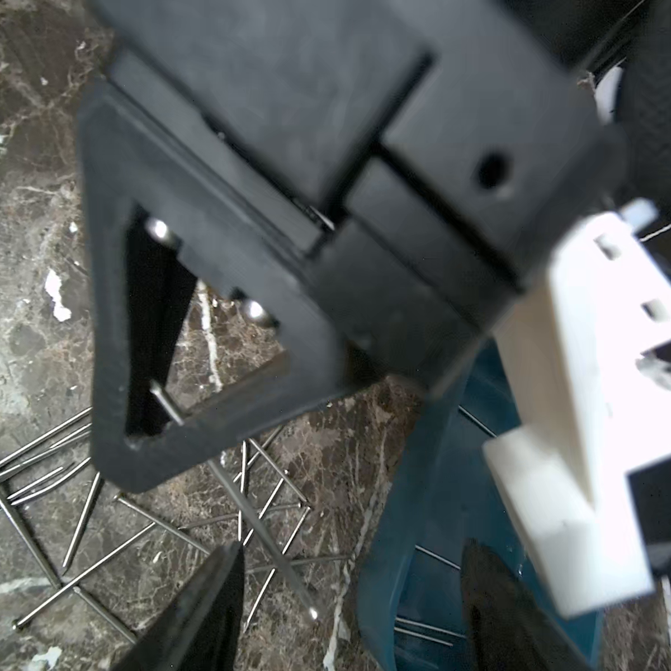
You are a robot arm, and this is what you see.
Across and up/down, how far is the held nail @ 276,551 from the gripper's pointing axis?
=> left: 4.7 cm, down: 12.9 cm
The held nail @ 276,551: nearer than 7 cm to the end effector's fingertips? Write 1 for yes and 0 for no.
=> 0
